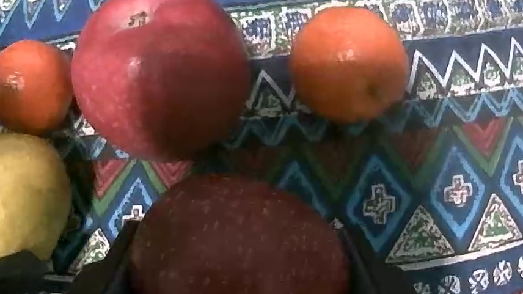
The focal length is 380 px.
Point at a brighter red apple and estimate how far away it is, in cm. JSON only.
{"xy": [160, 70], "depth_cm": 11.9}
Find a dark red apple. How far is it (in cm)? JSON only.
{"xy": [239, 283], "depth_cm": 8.3}
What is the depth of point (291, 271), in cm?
8.5
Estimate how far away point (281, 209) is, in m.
0.095
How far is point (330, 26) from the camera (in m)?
0.133
